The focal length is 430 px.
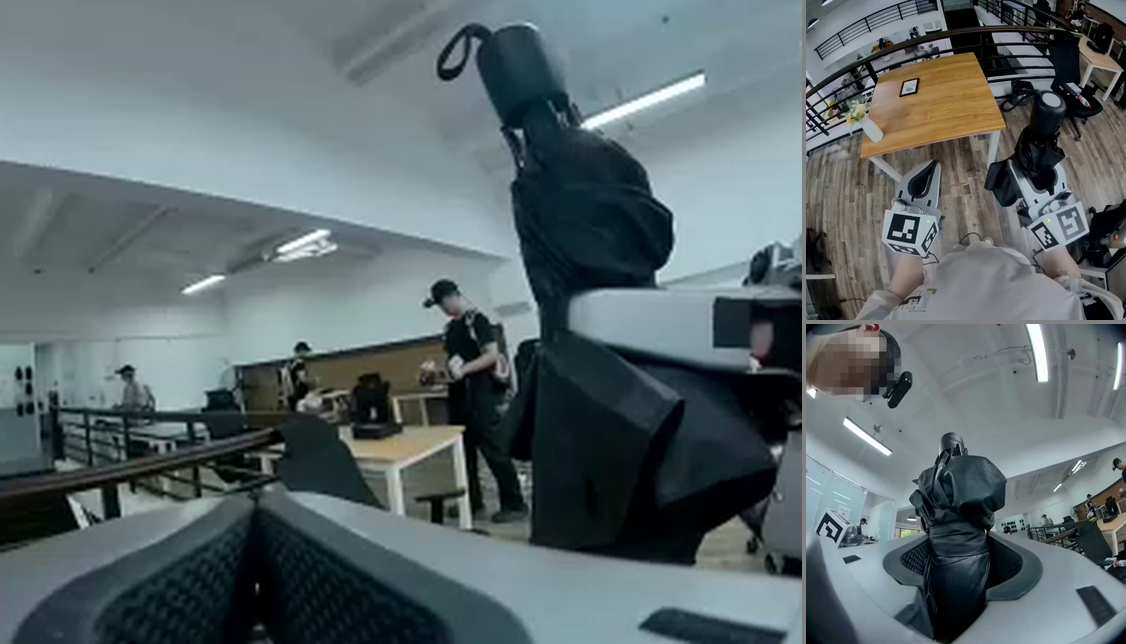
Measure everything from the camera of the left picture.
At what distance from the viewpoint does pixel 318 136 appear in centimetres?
277.9

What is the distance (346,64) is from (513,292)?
3.534 m

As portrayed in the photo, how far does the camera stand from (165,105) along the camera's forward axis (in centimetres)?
176.6

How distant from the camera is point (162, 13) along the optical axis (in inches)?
72.25

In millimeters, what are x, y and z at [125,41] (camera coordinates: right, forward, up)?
(-1281, 1605, 1443)

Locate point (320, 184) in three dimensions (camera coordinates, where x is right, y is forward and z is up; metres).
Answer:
(-0.483, 2.684, 0.879)

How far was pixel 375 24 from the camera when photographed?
2911 mm

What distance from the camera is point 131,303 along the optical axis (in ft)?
21.629

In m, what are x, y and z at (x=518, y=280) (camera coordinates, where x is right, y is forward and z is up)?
(1.479, 5.665, 0.505)

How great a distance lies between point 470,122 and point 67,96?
164.32 inches

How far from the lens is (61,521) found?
15.002 feet

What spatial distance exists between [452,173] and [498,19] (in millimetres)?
1752

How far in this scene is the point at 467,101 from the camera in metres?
4.285

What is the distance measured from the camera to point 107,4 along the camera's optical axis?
153.9 cm

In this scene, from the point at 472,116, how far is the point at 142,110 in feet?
12.273

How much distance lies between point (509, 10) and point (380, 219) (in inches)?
76.59

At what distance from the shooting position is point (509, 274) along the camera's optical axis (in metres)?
5.713
